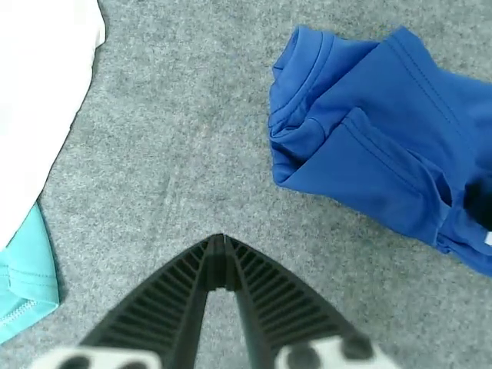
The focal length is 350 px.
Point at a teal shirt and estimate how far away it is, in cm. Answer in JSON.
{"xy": [29, 297], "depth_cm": 25.0}
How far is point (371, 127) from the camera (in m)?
0.251
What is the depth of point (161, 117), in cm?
26.2
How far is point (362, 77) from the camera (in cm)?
24.9
